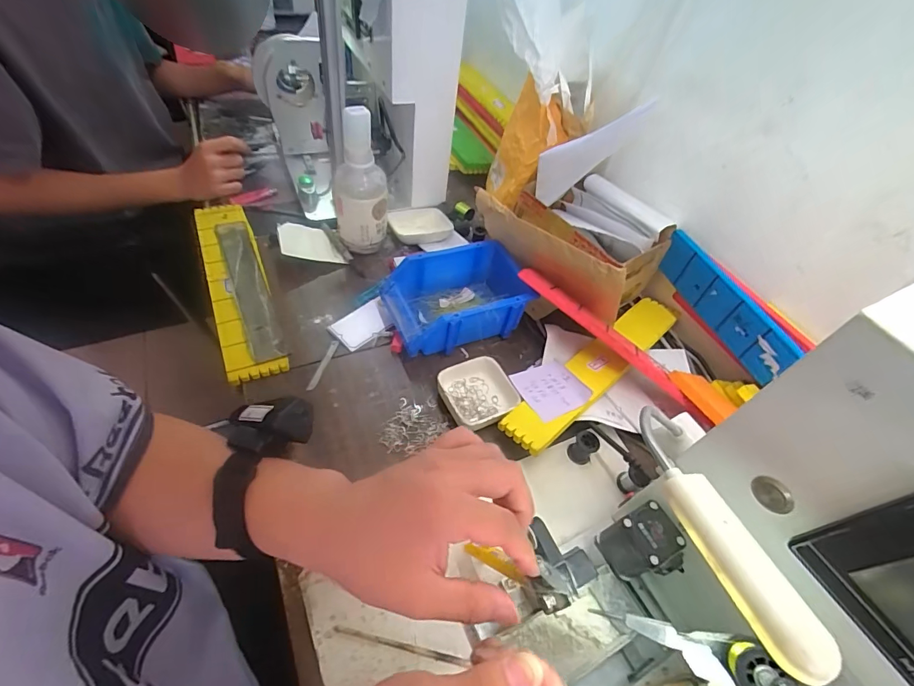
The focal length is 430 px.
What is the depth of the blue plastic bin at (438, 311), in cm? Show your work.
Edges: (392, 325), (529, 287)
True span ≈ 19.2 cm
Apparent span = √((529 − 392)² + (325 − 287)²) = 142 px
Distance = focal length × true span ÷ apparent span = 430 × 19.2 ÷ 142 = 58.1 cm
